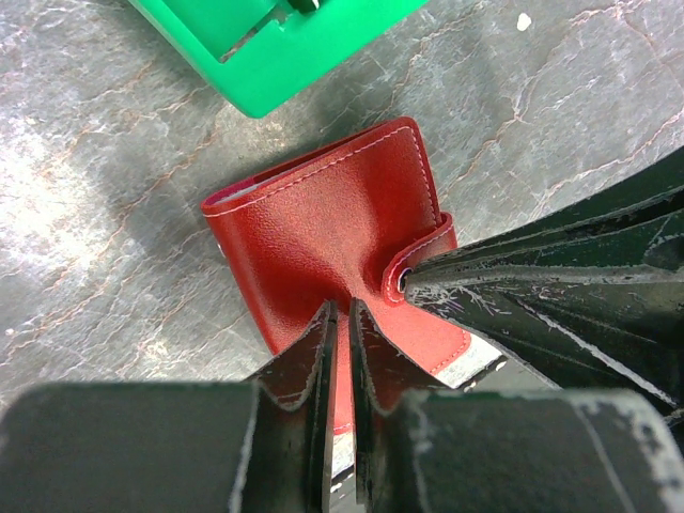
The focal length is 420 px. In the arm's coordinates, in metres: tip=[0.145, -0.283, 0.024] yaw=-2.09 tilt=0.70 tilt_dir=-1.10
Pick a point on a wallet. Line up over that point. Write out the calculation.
Wallet: at (333, 224)
Where the gripper would land: (324, 296)
Gap right in the image: about -0.002 m
Gap up in the image: about 0.032 m
Image right, in the arm's axes = (cos(yaw), sin(yaw)) = (cos(-2.09), sin(-2.09)) = (-0.496, -0.868)
Image up, in the arm's axes = (-sin(yaw), cos(yaw)) = (0.868, -0.496)
Move = gap right * image right + gap up * image up = -0.002 * (-0.496, -0.868) + 0.032 * (0.868, -0.496) = (0.029, -0.014) m
Goal = tip + move = (0.145, -0.283) + (0.029, -0.014) = (0.174, -0.297) m
Distance to move = sqrt(0.029^2 + (-0.014)^2) = 0.032 m
Lined up before moving (within 0.02 m)? 0.032 >= 0.02, so no
